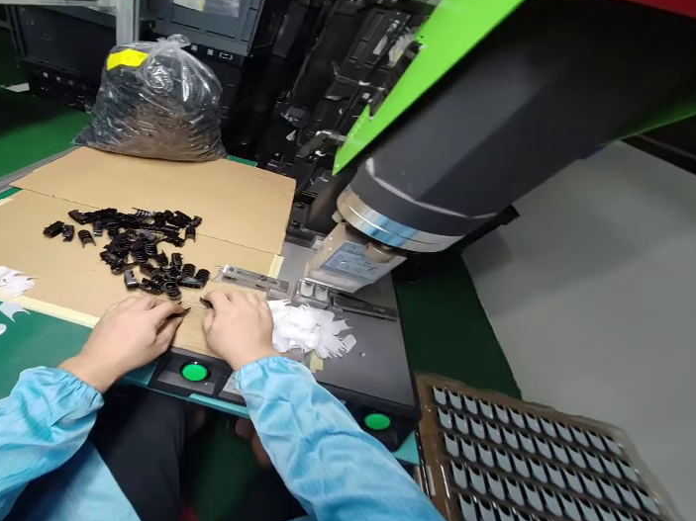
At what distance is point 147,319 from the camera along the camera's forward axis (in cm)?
34.1

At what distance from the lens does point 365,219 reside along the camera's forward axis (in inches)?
15.05

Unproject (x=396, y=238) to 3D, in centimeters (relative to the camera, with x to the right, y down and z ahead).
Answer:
(4.9, -3.4, 39.5)

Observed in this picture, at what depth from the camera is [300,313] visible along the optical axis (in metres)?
0.556

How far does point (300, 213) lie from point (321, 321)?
39.0cm

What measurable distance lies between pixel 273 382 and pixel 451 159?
1.118 feet

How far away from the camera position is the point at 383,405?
54.9cm

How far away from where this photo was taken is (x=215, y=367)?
0.463m

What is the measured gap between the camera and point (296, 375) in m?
0.371

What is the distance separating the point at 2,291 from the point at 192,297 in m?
0.277

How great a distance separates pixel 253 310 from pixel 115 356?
0.192 metres

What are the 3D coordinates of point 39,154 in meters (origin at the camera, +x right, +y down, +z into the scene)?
(-1.308, -0.630, 1.006)

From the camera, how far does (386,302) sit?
2.484 ft

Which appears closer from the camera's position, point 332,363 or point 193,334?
point 193,334

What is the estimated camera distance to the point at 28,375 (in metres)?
0.238

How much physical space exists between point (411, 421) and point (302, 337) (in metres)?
0.251

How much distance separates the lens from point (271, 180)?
0.924 metres

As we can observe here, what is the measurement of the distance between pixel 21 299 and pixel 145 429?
1.054 feet

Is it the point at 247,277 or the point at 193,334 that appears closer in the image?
the point at 193,334

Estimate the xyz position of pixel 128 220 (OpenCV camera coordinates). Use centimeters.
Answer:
(-40.2, -10.2, 50.0)
